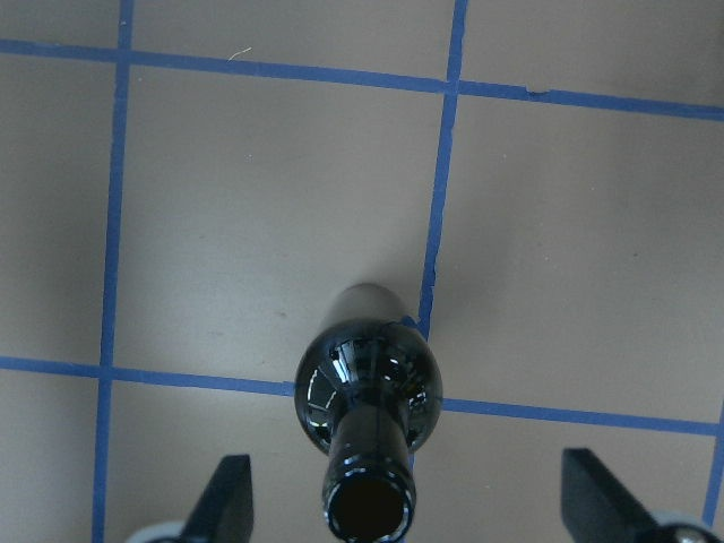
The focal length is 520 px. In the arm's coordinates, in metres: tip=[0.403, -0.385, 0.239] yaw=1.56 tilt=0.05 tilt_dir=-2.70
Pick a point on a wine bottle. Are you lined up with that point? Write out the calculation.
Wine bottle: pixel (362, 381)
Going straight down, the gripper lands at: (401, 440)
Offset right in the picture ≈ -0.014 m
Offset up in the picture ≈ 0.007 m
Picture right, in the arm's axes = (cos(yaw), sin(yaw)) = (cos(1.56), sin(1.56)) = (0.011, 1.000)
Picture up, in the arm's axes = (-sin(yaw), cos(yaw)) = (-1.000, 0.011)
Move = offset right × picture right + offset up × picture up = -0.014 × (0.011, 1.000) + 0.007 × (-1.000, 0.011) = (-0.007, -0.014) m
Target = tip + move = (0.403, -0.385) + (-0.007, -0.014) = (0.396, -0.399) m
Length of the move = √((-0.007)² + (-0.014)²) = 0.016 m
Lined up (within 0.02 m)? 0.016 < 0.02, so yes
